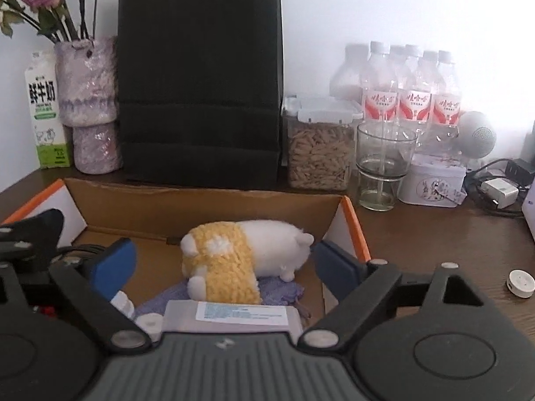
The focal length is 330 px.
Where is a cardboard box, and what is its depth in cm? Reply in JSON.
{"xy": [155, 218], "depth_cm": 36.6}
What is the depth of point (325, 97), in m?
0.534
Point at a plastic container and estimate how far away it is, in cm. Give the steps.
Position in the image: (321, 125)
Endpoints: (287, 143), (354, 143)
Size in pixels = 354 - 287 = 67 px
Actual size ≈ 9.9 cm
Distance = focal length * actual size / size in pixels = 330 * 9.9 / 67 = 48.8 cm
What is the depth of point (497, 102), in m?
0.455
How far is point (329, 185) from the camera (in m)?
0.484
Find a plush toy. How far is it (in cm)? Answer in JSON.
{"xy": [226, 256], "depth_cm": 25.9}
